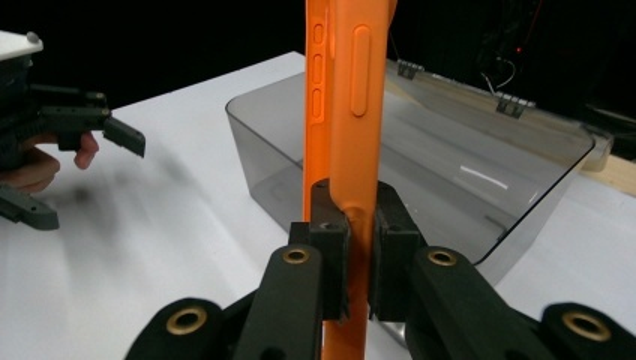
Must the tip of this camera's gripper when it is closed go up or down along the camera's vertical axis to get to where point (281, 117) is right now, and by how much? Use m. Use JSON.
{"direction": "up", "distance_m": 0.070}

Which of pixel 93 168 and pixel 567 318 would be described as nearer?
pixel 567 318

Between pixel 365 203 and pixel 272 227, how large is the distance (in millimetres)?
227

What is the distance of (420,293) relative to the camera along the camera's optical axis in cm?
6.6

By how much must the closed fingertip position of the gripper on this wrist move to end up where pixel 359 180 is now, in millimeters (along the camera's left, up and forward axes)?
(-1, 8, -32)

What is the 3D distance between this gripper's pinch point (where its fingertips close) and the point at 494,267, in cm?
12.1

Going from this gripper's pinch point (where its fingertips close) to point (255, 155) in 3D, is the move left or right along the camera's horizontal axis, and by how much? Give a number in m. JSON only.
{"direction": "left", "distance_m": 0.057}

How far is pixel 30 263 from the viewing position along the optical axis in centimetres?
28.7

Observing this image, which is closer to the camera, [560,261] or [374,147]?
[374,147]

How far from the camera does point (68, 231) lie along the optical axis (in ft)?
1.027

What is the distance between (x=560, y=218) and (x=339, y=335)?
285 millimetres

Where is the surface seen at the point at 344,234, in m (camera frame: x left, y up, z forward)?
(-0.006, -0.012, 0.074)

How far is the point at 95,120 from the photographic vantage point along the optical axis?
0.287m

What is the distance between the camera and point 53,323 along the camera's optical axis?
0.243m

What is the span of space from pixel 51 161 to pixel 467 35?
1.370m

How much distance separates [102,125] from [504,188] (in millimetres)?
381

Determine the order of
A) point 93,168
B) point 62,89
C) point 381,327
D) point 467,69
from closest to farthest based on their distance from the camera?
point 381,327
point 62,89
point 93,168
point 467,69

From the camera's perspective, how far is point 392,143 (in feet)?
1.255

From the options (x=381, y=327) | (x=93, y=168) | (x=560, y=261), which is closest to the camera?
(x=381, y=327)

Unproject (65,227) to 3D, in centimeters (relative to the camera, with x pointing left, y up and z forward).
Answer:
(24.8, -4.6, 31.8)

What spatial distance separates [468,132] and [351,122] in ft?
0.982

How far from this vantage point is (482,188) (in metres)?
0.318

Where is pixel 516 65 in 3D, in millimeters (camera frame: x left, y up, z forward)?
(-957, 555, 1548)

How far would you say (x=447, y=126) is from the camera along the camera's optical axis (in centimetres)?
34.9

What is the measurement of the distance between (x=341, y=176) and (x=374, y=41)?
32mm

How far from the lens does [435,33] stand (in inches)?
52.06
